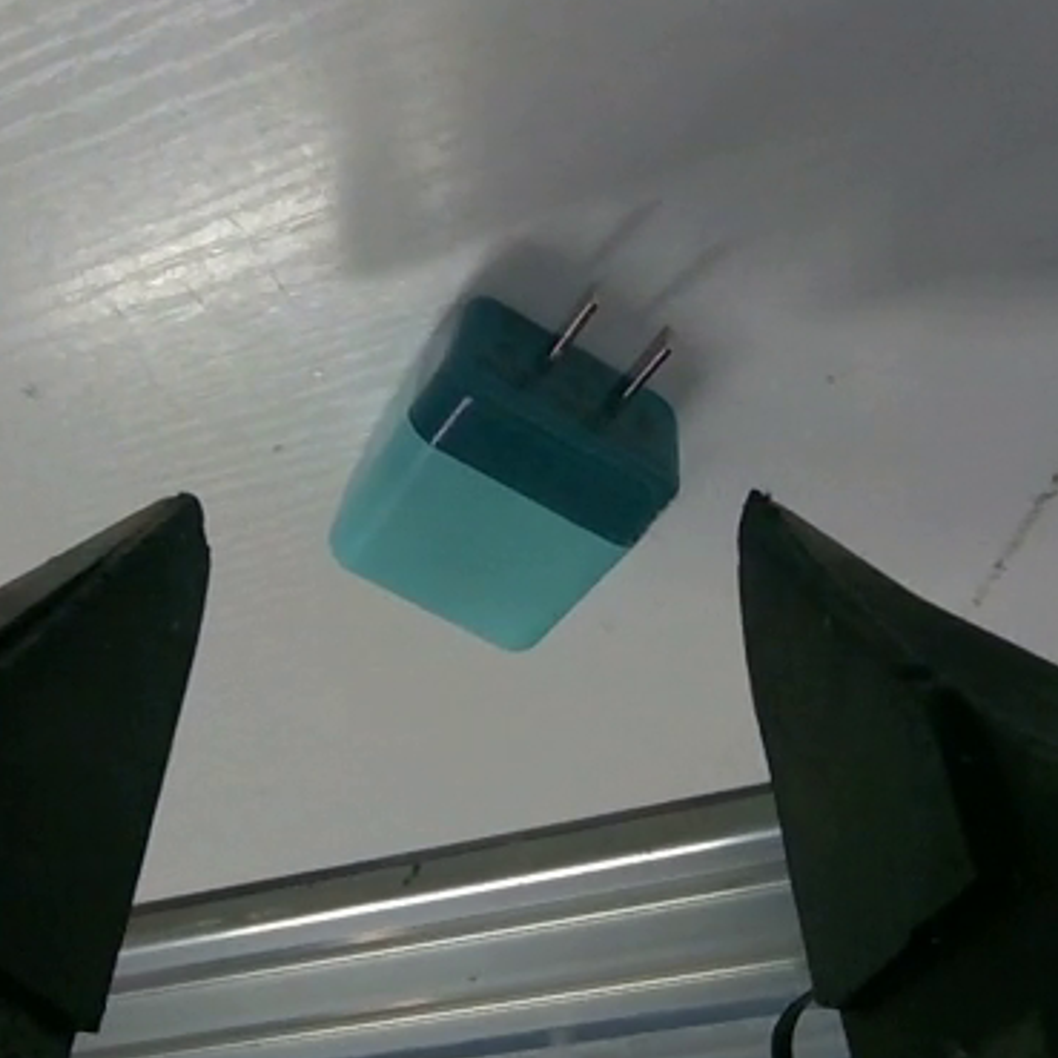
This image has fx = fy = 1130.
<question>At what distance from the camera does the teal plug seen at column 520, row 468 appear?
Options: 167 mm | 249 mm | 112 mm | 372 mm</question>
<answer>167 mm</answer>
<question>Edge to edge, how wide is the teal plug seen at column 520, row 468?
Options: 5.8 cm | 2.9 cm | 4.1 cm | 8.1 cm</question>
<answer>4.1 cm</answer>
